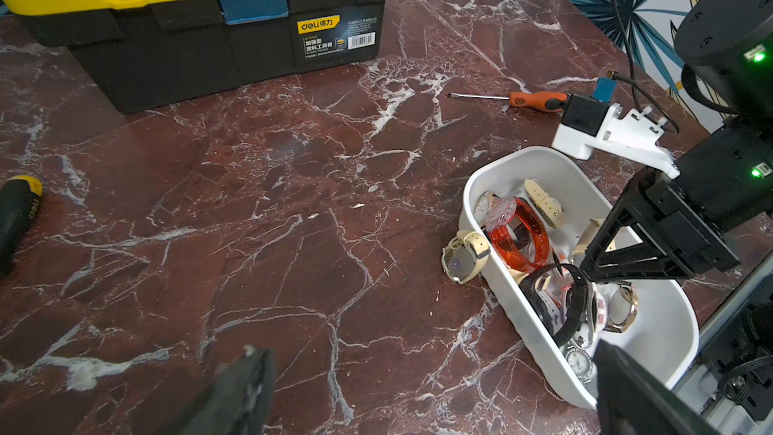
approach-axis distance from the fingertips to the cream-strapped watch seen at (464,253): 0.191 meters.
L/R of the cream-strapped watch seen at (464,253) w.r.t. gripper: Right.
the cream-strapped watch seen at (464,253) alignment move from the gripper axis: Right by 0.031 meters, down by 0.123 meters.
